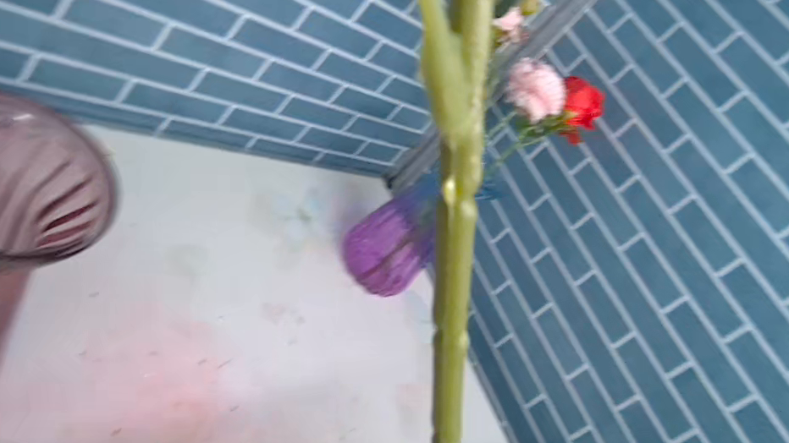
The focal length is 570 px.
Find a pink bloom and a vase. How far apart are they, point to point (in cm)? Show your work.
Pink bloom: at (537, 94), depth ~ 70.9 cm
Vase: at (390, 238), depth ~ 74.0 cm
Offset in the image plane ~ 25.4 cm
Depth offset = 74.0 - 70.9 = 3.1 cm
Total distance = sqrt(offset in the image plane**2 + depth offset**2) = sqrt(25.4**2 + 3.1**2) = 25.6 cm
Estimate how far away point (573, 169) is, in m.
0.851
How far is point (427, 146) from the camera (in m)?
0.977
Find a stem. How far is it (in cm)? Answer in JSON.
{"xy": [453, 341], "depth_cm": 8.0}
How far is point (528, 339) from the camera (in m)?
0.858
